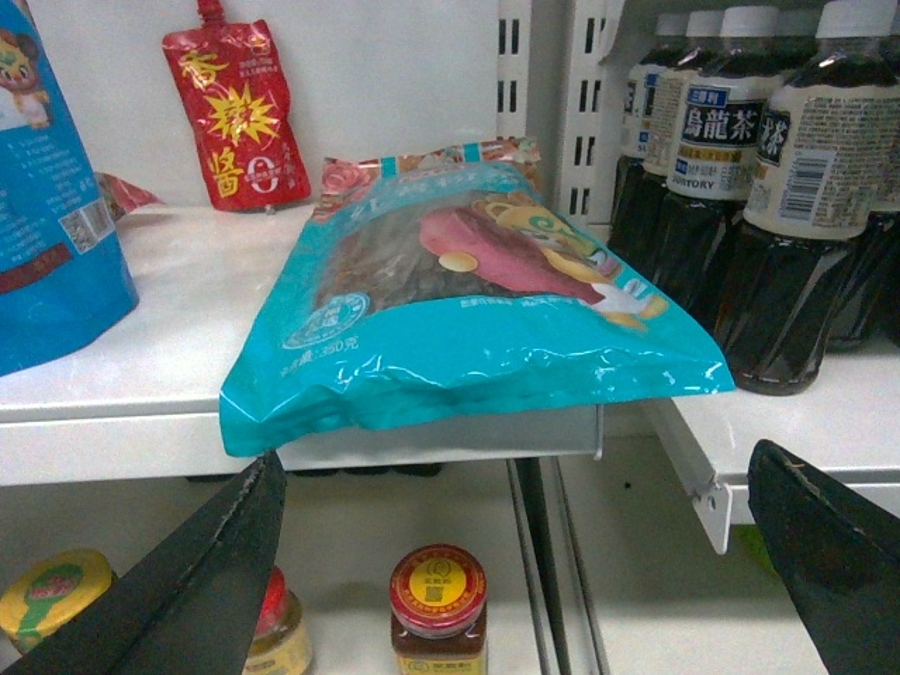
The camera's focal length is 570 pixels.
> left or right of the gripper, the teal snack bag at pixel x=432, y=296? Return JSON.
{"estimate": "left"}
> depth from camera for the teal snack bag at pixel x=432, y=296
Answer in millimeters. Return JSON.
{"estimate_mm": 258}
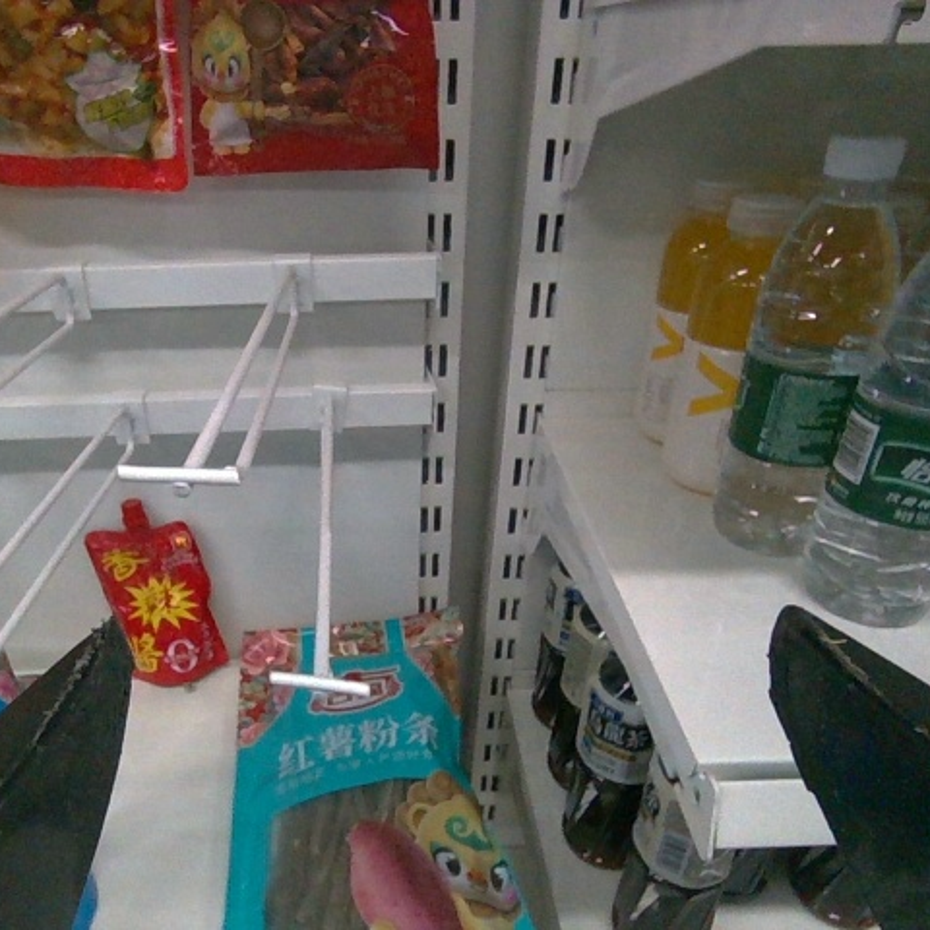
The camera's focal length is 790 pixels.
> left or right of the gripper, the colourful packet at pixel x=322, y=86? Return JSON.
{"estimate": "left"}
> depth from camera for the colourful packet at pixel x=322, y=86
Answer in millimeters. Return JSON.
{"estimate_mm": 442}
